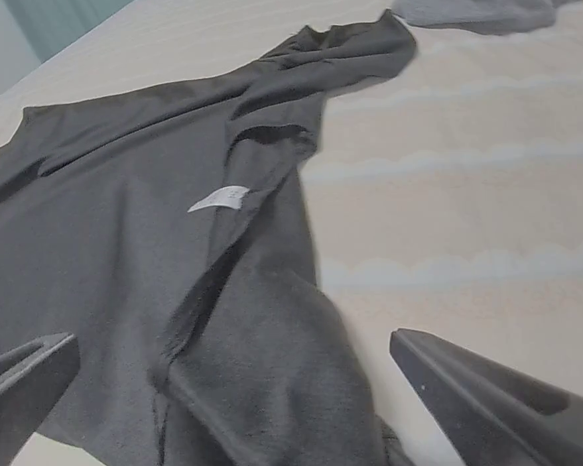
In the depth comparison of the spot at <486, 209> and the spot at <475, 93>, the closer one is the spot at <486, 209>.
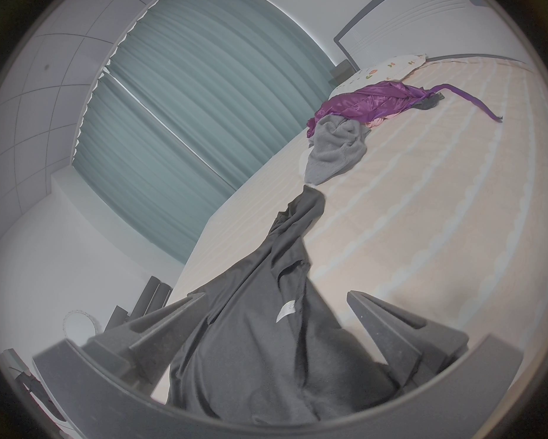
In the depth comparison of the spot at <267, 178> and the spot at <169, 197>, the closer one is the spot at <267, 178>.
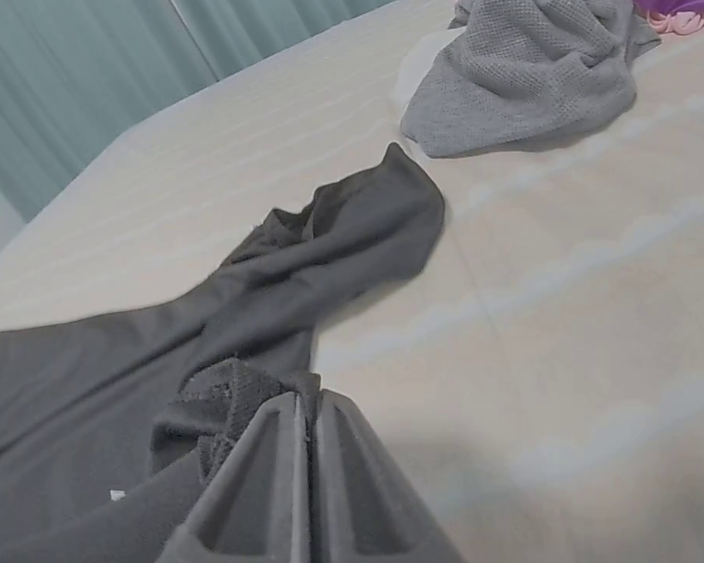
In the depth comparison of the spot at <319, 149> and the spot at <219, 96>, the closer one is the spot at <319, 149>.
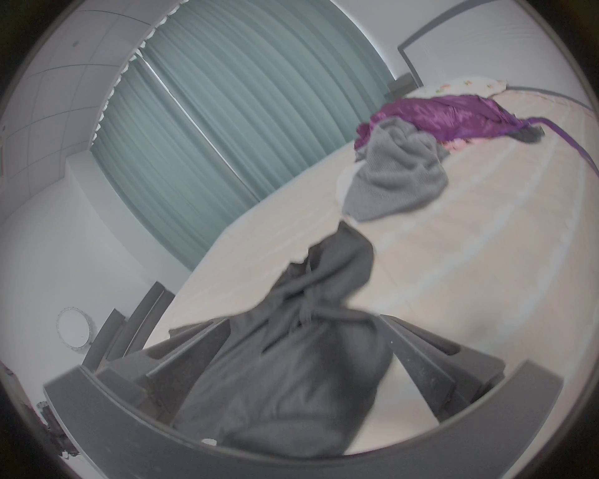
In the depth comparison of the spot at <334, 239> and the spot at <334, 140>, the closer one is the spot at <334, 239>.
